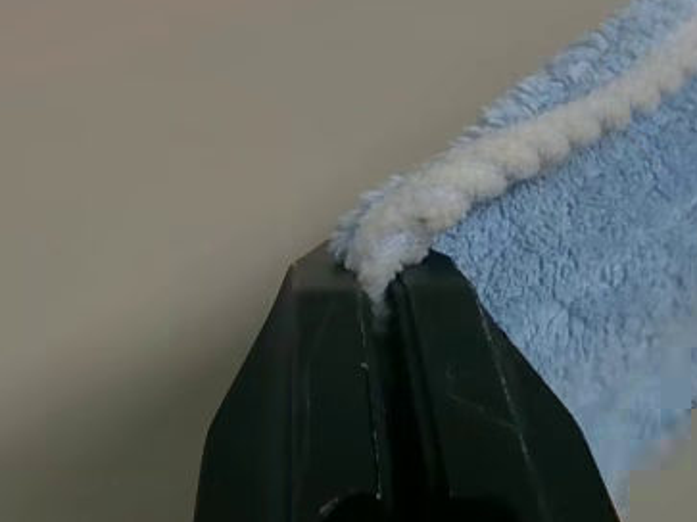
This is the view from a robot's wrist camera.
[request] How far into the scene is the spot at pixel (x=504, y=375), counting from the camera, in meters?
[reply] 0.071 meters
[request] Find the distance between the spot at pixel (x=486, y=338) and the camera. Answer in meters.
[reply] 0.074 meters
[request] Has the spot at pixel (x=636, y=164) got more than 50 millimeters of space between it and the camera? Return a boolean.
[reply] true
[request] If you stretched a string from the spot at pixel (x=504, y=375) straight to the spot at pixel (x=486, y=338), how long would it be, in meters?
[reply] 0.004 meters
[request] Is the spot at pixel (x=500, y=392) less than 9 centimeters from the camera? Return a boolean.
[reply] true
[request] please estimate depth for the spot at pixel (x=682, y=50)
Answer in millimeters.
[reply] 117 millimeters
